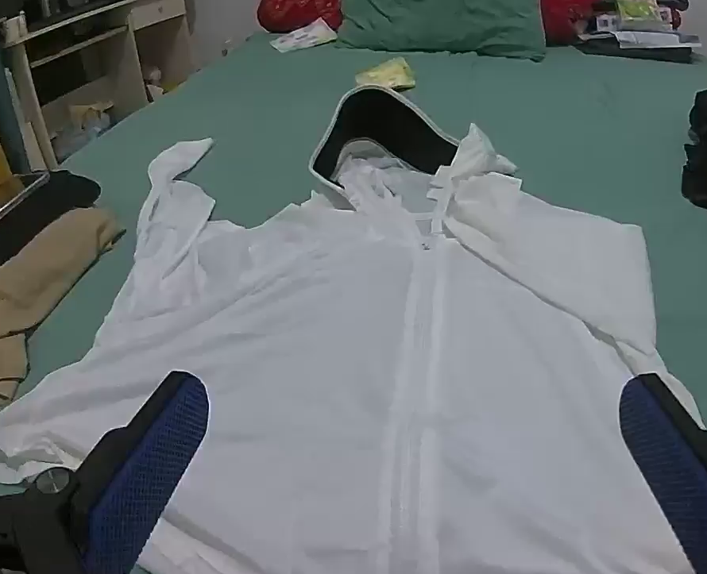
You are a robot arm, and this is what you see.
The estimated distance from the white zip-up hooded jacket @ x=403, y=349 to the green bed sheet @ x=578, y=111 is 62.3 cm.
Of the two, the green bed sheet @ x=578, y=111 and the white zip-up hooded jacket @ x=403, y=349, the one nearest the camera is the white zip-up hooded jacket.
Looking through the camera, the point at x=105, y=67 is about 174.4 cm away.
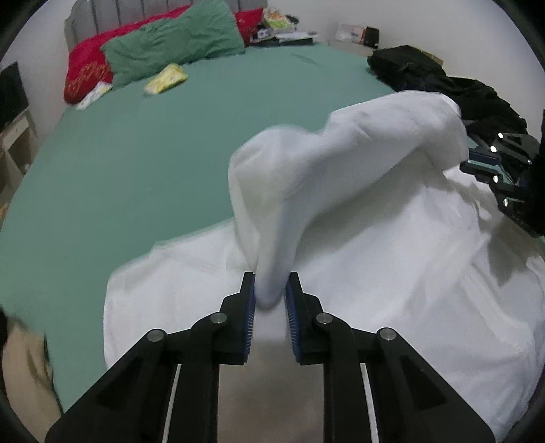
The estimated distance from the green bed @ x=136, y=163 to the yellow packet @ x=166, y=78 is 36.0 cm.
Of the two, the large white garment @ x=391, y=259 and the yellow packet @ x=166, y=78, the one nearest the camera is the large white garment.
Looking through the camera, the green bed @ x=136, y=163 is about 22.7 cm away.
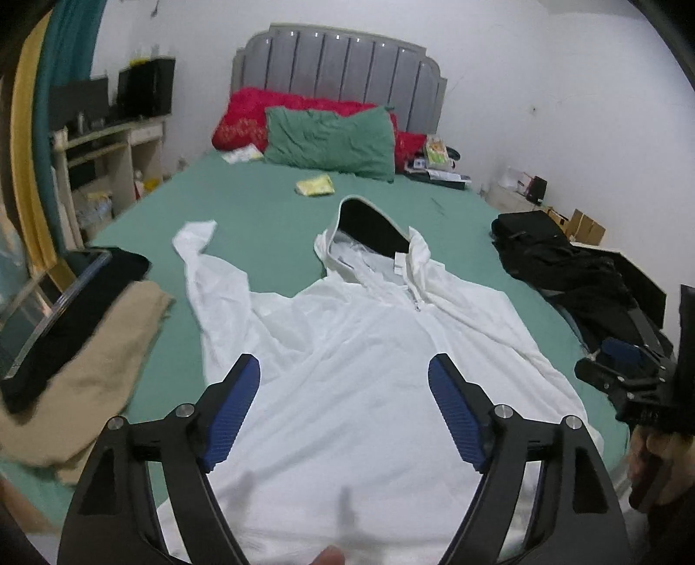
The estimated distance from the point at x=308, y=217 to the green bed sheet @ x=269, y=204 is 12.8 cm.
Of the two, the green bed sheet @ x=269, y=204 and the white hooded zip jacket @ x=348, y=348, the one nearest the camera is the white hooded zip jacket.
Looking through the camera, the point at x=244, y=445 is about 20.9 cm away.
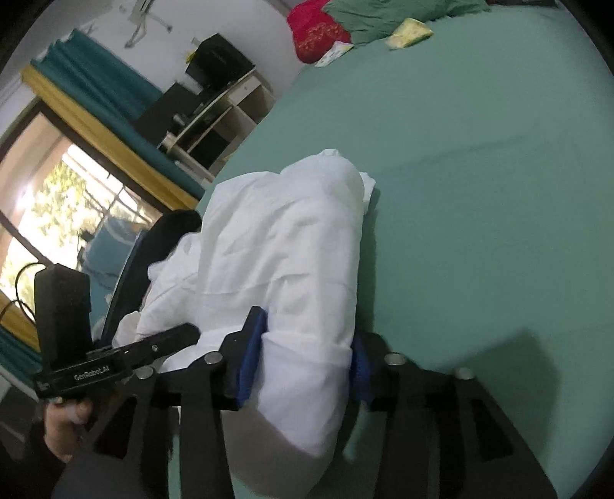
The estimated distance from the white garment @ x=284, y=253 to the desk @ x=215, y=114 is 168.9 cm.
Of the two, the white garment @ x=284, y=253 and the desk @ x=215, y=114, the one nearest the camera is the white garment.
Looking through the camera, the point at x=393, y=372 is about 6.5 cm away.
